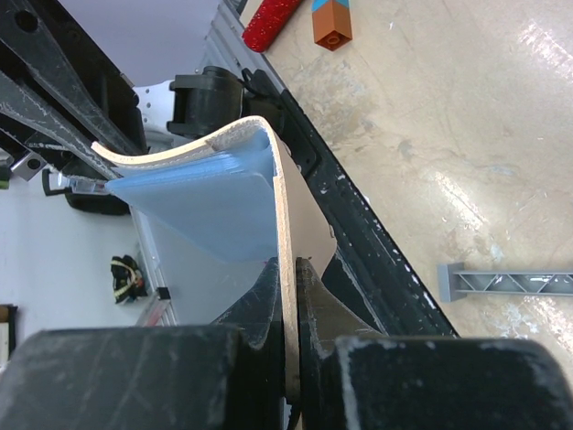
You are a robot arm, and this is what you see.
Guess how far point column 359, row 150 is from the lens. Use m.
0.406
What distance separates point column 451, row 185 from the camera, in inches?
12.7
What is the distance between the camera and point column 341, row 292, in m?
0.409
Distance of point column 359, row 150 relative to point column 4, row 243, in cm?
268.2
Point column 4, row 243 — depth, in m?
2.304
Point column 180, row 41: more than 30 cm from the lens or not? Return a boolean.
true
